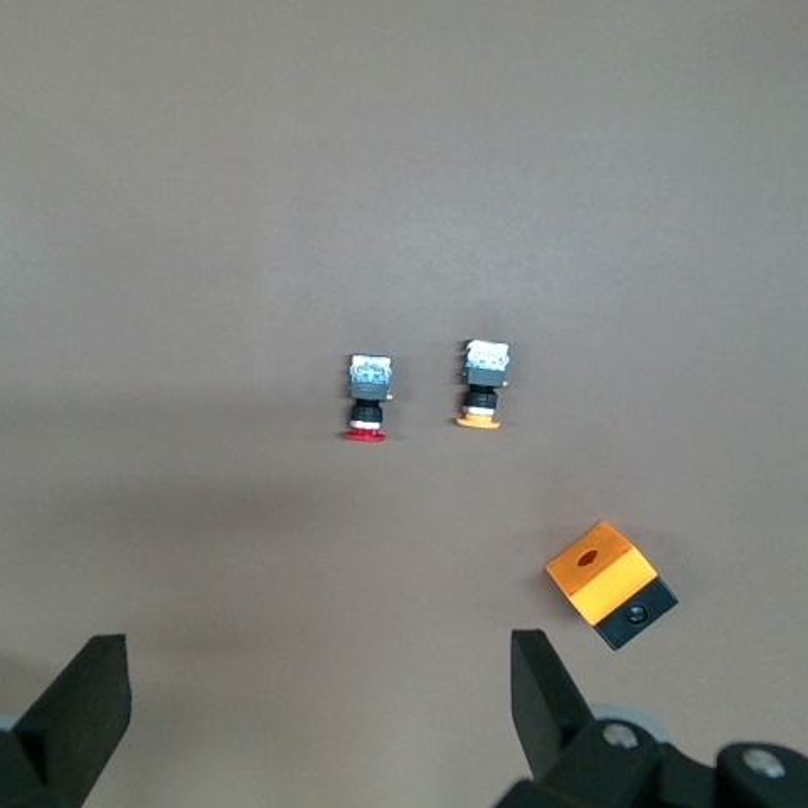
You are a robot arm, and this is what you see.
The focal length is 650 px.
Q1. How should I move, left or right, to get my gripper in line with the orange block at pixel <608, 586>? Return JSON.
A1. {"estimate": "right"}

